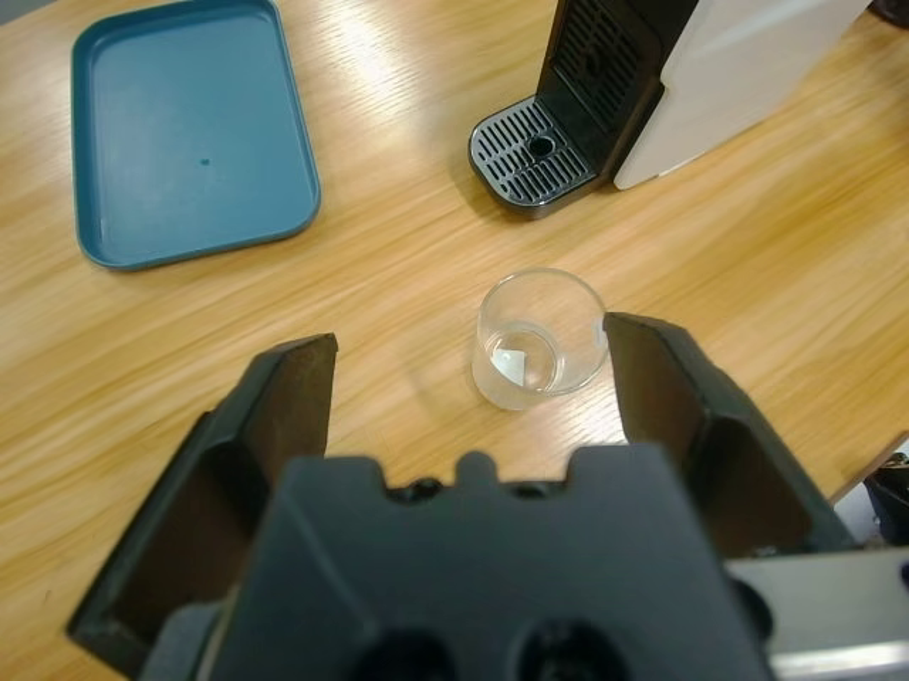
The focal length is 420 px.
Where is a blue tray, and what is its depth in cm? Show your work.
Pixel: (193, 163)
Endpoints: (73, 153), (298, 106)
Apparent size = √((298 − 73)² + (153 − 106)²) = 230 px
Actual size ≈ 17.1 cm
Distance = focal length × actual size ÷ apparent size = 420 × 17.1 ÷ 230 = 31.2 cm
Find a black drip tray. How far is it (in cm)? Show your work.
Pixel: (526, 159)
Endpoints: (494, 114), (560, 204)
Apparent size = √((560 − 494)² + (204 − 114)²) = 112 px
Actual size ≈ 8.7 cm
Distance = focal length × actual size ÷ apparent size = 420 × 8.7 ÷ 112 = 32.6 cm
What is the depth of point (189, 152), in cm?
32.1
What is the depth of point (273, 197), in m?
0.315
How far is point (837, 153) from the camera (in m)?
0.361
